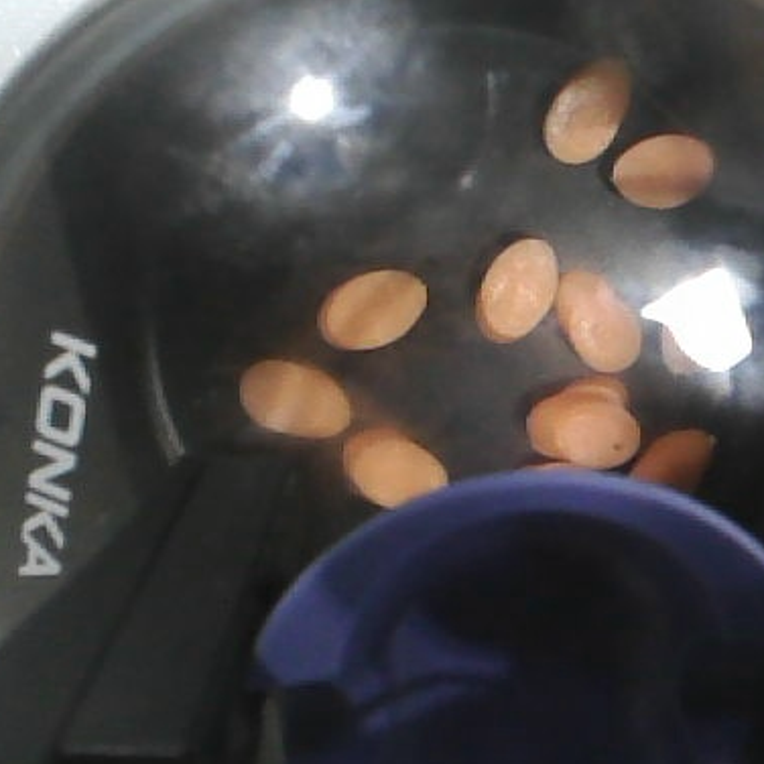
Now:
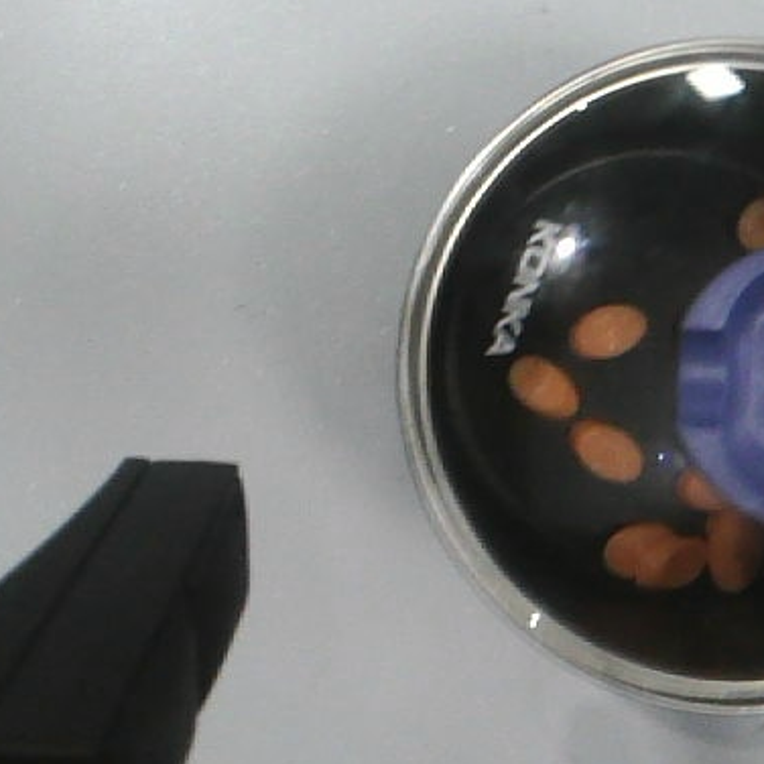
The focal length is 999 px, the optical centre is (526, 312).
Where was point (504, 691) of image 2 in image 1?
out of view
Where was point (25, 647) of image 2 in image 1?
on the gripper
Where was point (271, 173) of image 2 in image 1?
out of view
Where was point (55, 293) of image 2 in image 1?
out of view
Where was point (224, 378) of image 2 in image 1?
out of view
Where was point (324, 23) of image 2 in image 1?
out of view
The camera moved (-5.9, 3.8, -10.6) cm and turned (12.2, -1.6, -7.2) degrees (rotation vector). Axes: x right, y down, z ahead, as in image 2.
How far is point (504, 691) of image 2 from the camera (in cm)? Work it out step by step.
Match in image 1: out of view, so can't triangulate
Depth: about 33.9 cm
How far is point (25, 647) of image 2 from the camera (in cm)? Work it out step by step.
Match in image 1: it moves with the camera, so can't triangulate
Depth: about 7.9 cm
